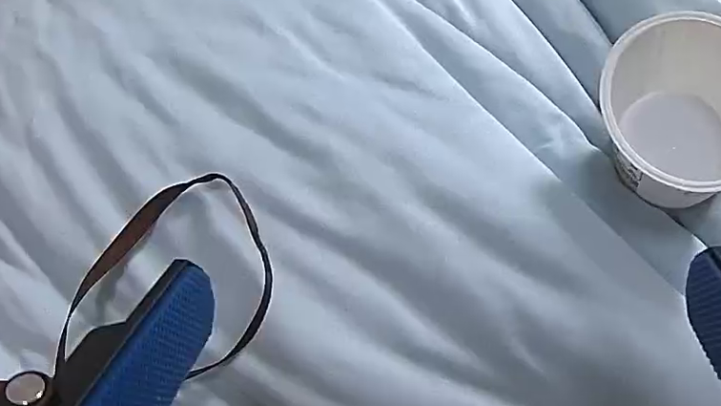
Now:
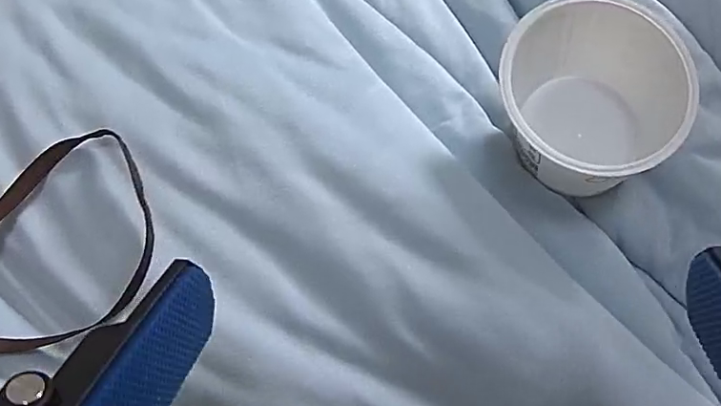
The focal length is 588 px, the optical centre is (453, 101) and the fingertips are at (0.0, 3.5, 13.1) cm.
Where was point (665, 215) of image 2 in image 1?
out of view
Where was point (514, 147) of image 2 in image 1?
[613, 165]
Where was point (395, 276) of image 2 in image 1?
[511, 299]
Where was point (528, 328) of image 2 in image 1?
[638, 340]
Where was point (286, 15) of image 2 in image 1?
[383, 49]
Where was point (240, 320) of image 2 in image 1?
[357, 348]
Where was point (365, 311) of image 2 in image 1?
[483, 335]
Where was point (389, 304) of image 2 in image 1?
[507, 326]
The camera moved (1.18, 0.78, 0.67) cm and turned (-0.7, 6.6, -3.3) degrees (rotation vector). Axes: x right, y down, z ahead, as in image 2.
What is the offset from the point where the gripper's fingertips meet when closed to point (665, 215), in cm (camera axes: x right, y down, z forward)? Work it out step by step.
In image 1: out of view, so can't triangulate
Depth by eye: about 22.2 cm
Right of the camera: about 8.5 cm
Down from the camera: about 4.5 cm
From the fingertips = (right, down, depth) - fingertips = (8.5, 4.5, 22.2) - (0.0, 3.5, 13.1) = (8.5, 1.0, 9.1) cm
Would the fingertips close on that exact spot? no
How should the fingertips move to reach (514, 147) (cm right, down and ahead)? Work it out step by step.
In image 1: (613, 165)
Lens distortion: too large to triangulate
Depth by eye: about 23.3 cm
Right of the camera = (x - centre x) * depth / focal length = (514 - 453) * 23.3 / 588 = 2.4 cm
Down from the camera = (y - centre y) * depth / focal length = (147 - 101) * 23.3 / 588 = 1.8 cm
From the fingertips = (right, down, depth) - fingertips = (2.4, 1.8, 23.3) - (0.0, 3.5, 13.1) = (2.4, -1.7, 10.2) cm
Would the fingertips close on that exact spot? no
